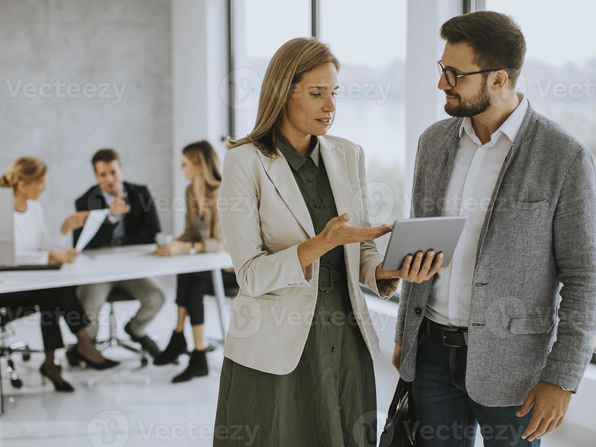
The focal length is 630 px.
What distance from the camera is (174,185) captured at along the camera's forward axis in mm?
6342

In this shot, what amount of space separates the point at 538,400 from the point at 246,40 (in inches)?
197

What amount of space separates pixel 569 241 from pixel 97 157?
354 centimetres

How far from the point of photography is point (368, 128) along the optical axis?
16.2ft

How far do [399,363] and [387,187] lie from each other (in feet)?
9.82

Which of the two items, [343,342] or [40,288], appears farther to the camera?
[40,288]

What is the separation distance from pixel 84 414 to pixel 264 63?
361cm

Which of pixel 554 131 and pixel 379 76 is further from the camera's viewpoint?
pixel 379 76

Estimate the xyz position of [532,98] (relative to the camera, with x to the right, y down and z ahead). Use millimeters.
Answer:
(1349, -718, 3662)

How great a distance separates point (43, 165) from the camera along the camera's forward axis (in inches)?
158

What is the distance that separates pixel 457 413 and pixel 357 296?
425 mm

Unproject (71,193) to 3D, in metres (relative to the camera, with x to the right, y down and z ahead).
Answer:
(-2.09, -0.27, 5.69)

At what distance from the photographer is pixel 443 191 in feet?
5.78

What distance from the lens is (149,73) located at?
608 centimetres

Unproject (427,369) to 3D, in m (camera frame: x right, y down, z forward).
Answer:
(0.37, 0.41, 1.79)

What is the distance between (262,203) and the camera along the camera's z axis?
1.76 meters

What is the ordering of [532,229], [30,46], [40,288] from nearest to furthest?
[532,229]
[40,288]
[30,46]

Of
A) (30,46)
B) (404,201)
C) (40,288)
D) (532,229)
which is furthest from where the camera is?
(30,46)

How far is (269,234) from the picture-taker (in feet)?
5.86

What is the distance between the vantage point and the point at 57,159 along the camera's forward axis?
220 inches

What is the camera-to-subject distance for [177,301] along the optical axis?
425 centimetres

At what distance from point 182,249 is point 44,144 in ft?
7.01

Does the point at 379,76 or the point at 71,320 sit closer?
the point at 71,320
